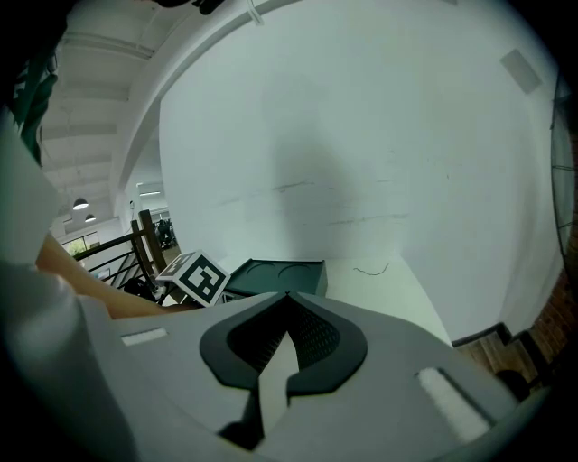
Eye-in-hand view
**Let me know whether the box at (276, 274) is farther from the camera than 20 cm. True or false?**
True

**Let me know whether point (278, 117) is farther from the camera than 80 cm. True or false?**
False

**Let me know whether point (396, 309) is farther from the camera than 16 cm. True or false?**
True

